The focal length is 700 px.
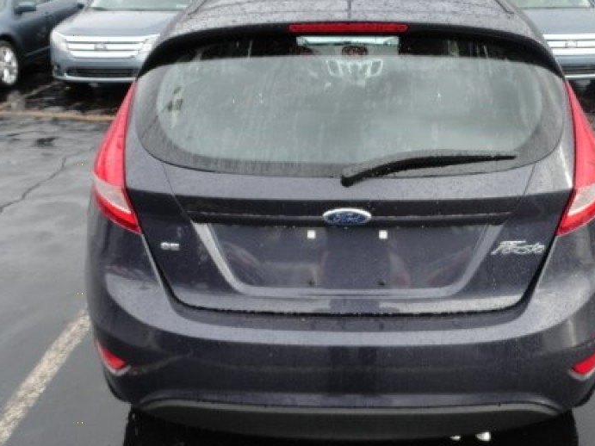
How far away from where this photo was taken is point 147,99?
247 centimetres

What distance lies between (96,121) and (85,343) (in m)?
5.22

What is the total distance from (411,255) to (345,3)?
1.02m

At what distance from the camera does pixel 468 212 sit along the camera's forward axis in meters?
2.11

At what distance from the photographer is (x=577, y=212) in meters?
2.21

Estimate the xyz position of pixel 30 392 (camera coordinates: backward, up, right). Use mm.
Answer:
(-3229, -751, -1185)

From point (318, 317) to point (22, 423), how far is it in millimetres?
1574

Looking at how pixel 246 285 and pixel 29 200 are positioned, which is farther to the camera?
pixel 29 200

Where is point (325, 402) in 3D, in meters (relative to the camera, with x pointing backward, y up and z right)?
(-2.16, -0.55, 0.09)

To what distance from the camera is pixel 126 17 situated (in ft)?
32.2

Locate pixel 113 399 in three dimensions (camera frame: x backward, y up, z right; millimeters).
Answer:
(-3143, -771, -801)

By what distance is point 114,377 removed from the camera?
94.4 inches

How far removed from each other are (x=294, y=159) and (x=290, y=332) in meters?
0.54

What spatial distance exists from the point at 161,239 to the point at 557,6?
928cm

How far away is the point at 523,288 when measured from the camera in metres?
2.17

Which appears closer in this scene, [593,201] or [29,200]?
[593,201]

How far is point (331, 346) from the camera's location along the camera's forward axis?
2.12 m

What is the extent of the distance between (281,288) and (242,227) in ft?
0.73

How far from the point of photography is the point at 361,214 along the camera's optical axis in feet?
6.93

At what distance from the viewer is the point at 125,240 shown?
2322mm

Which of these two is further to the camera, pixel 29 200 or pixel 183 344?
pixel 29 200
